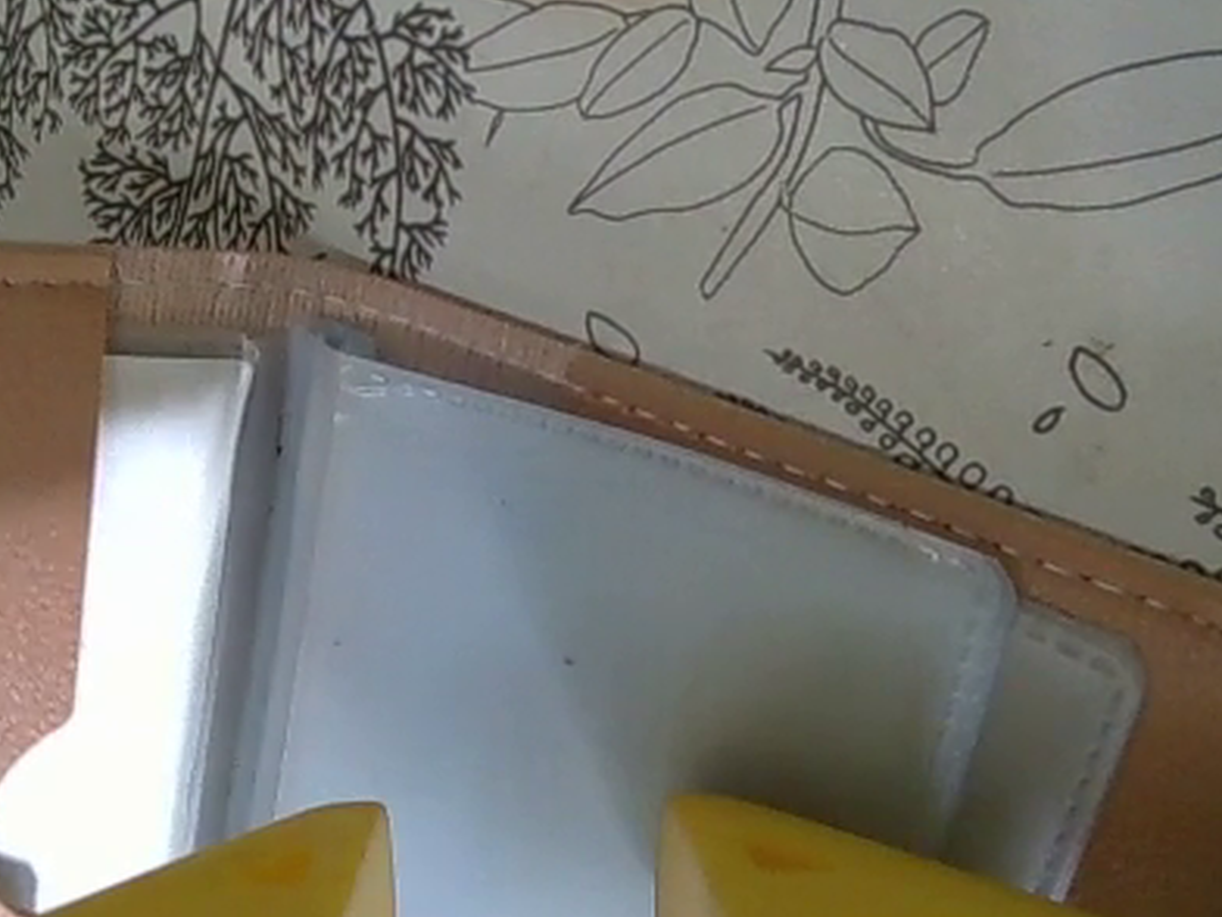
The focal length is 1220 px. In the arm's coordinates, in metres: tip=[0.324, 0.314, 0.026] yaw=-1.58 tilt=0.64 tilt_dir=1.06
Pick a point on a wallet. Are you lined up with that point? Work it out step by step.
Wallet: pixel (515, 584)
Where the gripper would land if lowered straight down: (572, 823)
Error right in the image ≈ -0.005 m
Error up in the image ≈ 0.019 m
Image right, in the arm's axes = (cos(yaw), sin(yaw)) = (cos(-1.58), sin(-1.58)) = (-0.009, -1.000)
Image up, in the arm's axes = (-sin(yaw), cos(yaw)) = (1.000, -0.009)
Move = error right × image right + error up × image up = -0.005 × (-0.009, -1.000) + 0.019 × (1.000, -0.009) = (0.019, 0.005) m
New position = tip + move = (0.324, 0.314) + (0.019, 0.005) = (0.343, 0.319) m
Length of the move = √(0.019² + 0.005²) = 0.01965 m
Lined up (within 0.02 m)? 0.01965 < 0.02, so yes
